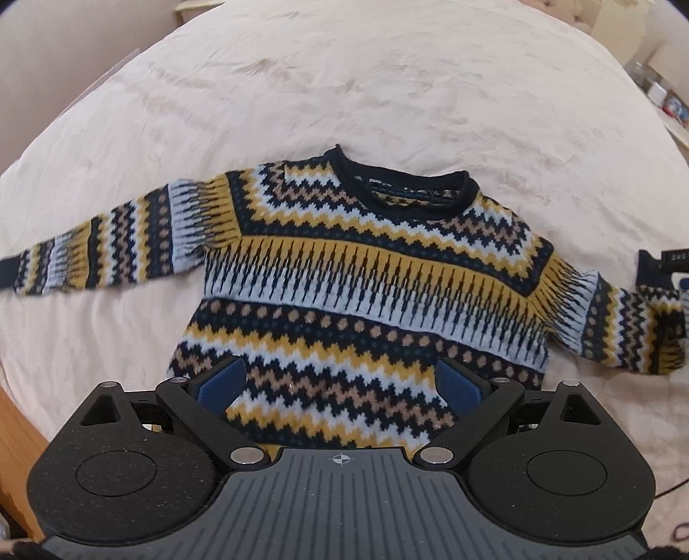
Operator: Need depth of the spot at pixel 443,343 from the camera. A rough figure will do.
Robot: roughly 0.30 m
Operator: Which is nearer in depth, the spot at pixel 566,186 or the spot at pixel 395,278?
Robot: the spot at pixel 395,278
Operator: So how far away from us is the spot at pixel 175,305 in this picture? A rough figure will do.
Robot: roughly 0.32 m
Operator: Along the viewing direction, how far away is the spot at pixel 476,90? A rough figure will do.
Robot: roughly 0.50 m
